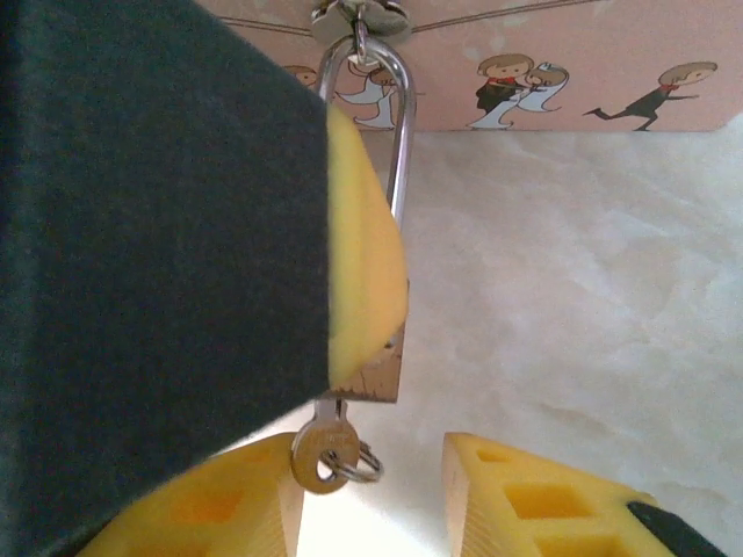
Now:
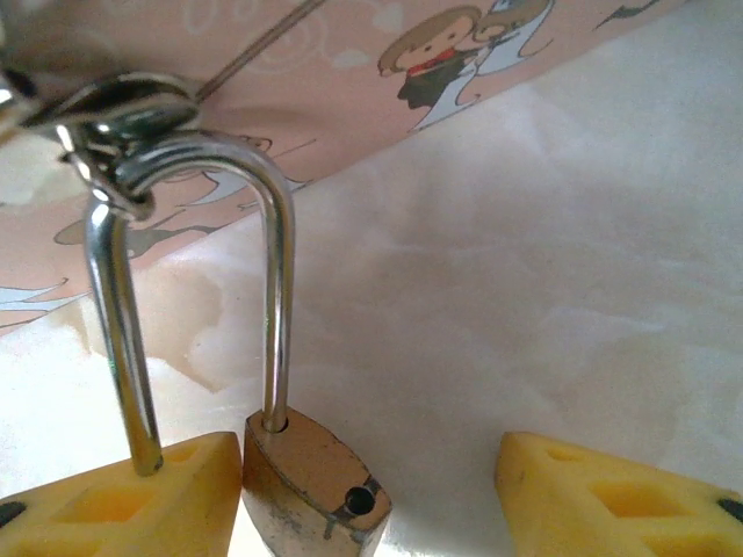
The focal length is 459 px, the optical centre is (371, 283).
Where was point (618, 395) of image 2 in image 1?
[639, 268]
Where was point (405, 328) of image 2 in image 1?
[517, 201]
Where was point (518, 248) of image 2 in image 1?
[596, 171]
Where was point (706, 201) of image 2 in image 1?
[707, 172]
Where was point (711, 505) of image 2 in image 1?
on the gripper
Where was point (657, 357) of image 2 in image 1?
[666, 252]
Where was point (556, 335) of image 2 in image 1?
[609, 226]
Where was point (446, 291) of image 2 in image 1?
[548, 185]
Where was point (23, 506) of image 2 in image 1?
on the gripper
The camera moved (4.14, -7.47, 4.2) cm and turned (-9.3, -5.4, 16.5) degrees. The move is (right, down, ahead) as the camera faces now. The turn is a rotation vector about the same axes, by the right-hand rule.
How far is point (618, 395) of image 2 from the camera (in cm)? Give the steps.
Match in image 1: (639, 268)
Lens distortion: small
Corrected for the turn = (639, 268) rotated by (9.3, 5.4, -16.5) degrees = (682, 100)
Parallax in y = 100 − 395 = -295 px
Pixels from centre = 100 − 283 = -183 px
Depth = (focal length × move down − pixels from centre × move ahead) / parallax = (459 × (-7.47) − (-183) × 4.2) / (-295) = (-3428.73 − (-768.6)) / (-295) = -2660.13 / (-295) = 9.0 cm
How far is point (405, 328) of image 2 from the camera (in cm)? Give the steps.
Match in image 1: (517, 201)
Lens distortion: small
Corrected for the turn = (517, 201) rotated by (9.3, 5.4, -16.5) degrees = (531, 69)
Parallax in y = 69 − 328 = -259 px
Pixels from centre = 69 − 283 = -214 px
Depth = (focal length × move down − pixels from centre × move ahead) / parallax = (459 × (-7.47) − (-214) × 4.2) / (-259) = (-3428.73 − (-898.8)) / (-259) = -2529.93 / (-259) = 9.8 cm
